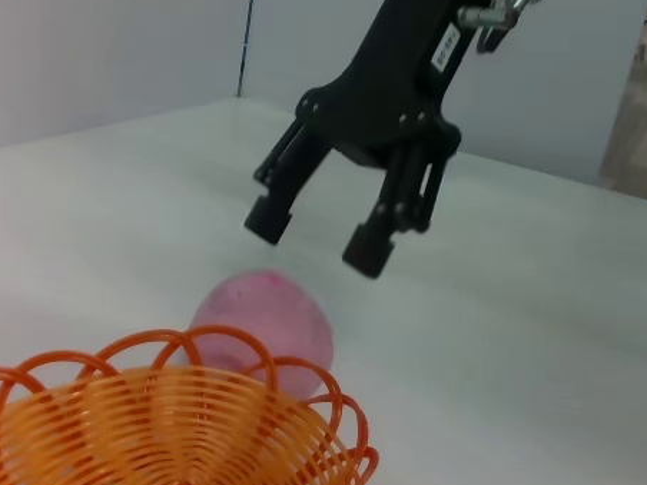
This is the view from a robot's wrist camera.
How far away from the viewer does the spot at [341, 20] sit? Tell me briefly.
81.9cm or so.

what depth is the spot at [603, 39] at
Tell me briefly.
74.9cm or so.

Less than 39cm between the lens and the spot at [533, 36]? (yes/no)
No

Report the point-to-point distance between the spot at [294, 13] and the spot at [140, 19]. Tell me briefly.
About 18.2cm.

distance camera the spot at [511, 273]
Tell me briefly.
Roughly 54.1cm from the viewpoint.

